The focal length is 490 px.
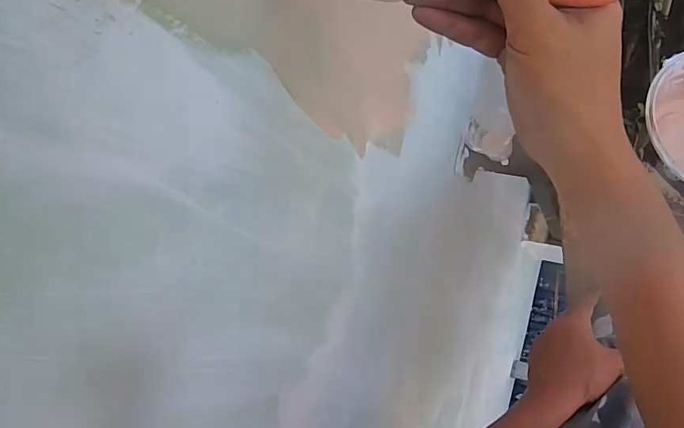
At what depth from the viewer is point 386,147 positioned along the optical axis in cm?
50.7

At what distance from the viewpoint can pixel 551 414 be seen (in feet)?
1.284

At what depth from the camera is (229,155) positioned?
11.65 inches

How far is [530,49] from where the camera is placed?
20.9 centimetres

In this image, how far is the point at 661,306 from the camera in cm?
20.5

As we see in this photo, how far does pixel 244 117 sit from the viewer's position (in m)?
0.302
